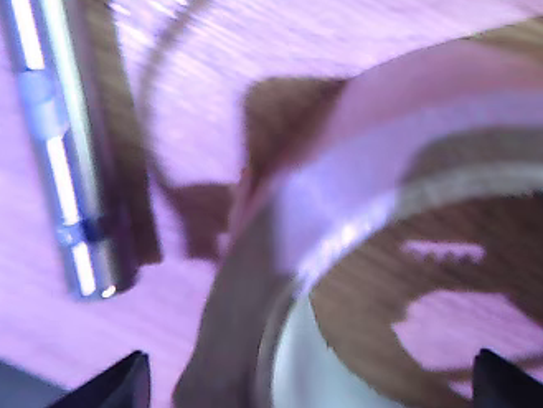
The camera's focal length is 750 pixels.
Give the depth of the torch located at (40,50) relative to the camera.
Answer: 6.1in
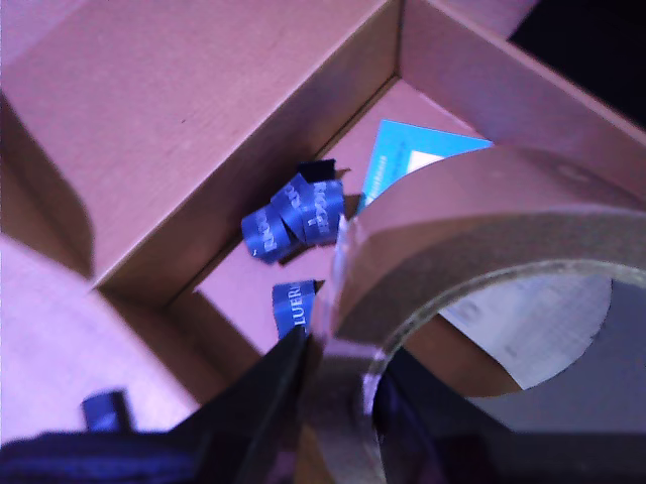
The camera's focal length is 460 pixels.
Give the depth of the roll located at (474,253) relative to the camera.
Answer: 3.7in
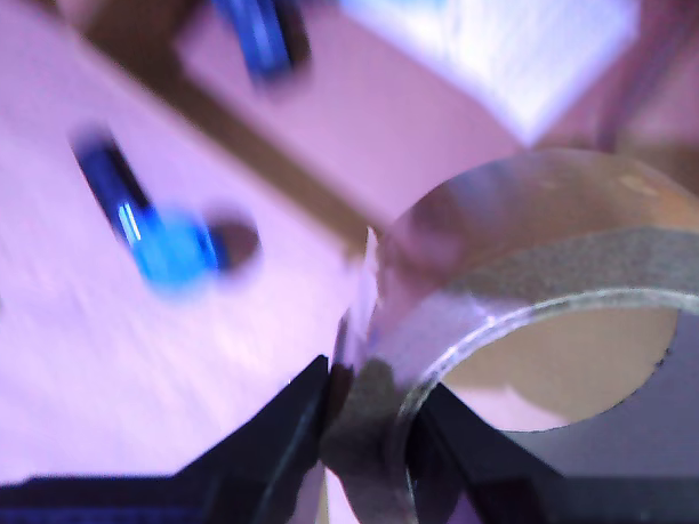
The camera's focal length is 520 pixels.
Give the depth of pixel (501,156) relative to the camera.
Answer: 10.6in
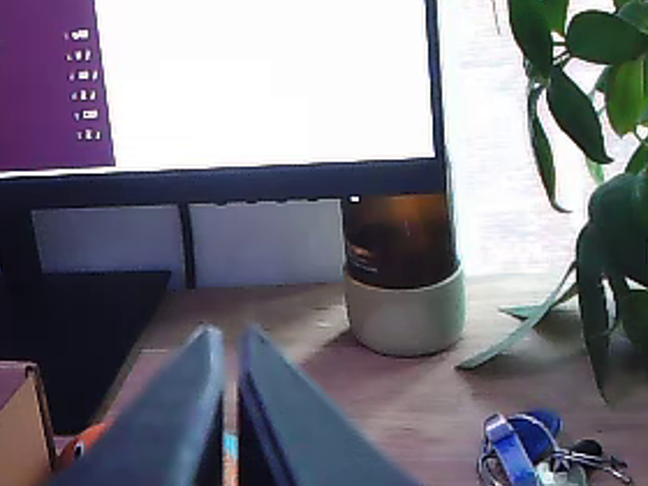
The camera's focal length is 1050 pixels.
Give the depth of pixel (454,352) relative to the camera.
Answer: 24.9in
